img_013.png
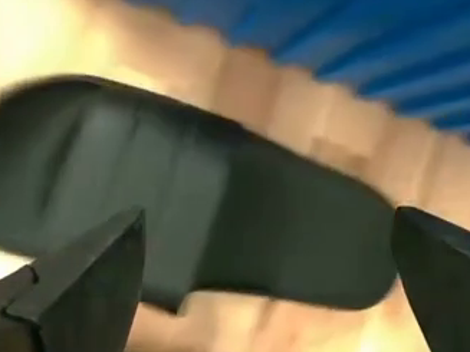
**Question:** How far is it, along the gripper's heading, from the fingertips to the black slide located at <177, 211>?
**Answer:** 96 mm

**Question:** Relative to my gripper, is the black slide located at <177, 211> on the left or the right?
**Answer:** left

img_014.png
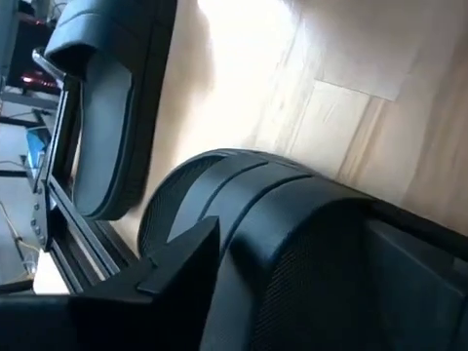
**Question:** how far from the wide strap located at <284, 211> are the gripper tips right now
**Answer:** 13 mm

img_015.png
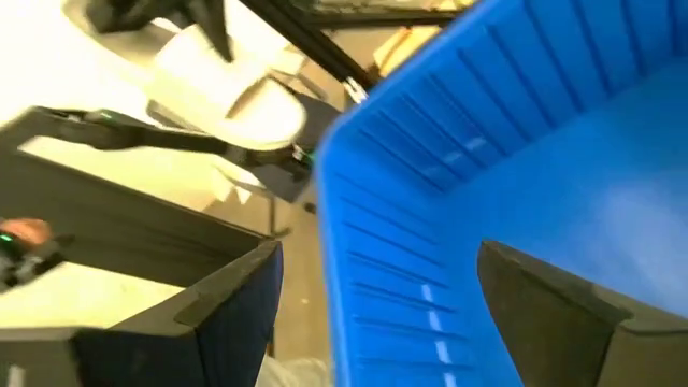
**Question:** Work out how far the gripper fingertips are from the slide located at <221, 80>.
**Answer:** 255 mm

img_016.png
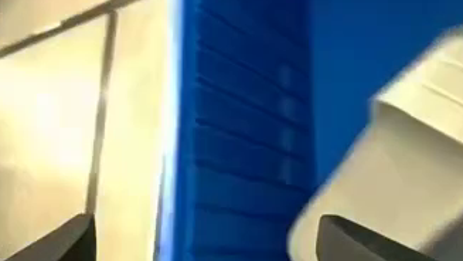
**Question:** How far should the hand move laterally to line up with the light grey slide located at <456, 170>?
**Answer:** right 179 mm

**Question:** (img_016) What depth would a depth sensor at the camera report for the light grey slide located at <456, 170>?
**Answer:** 307 mm

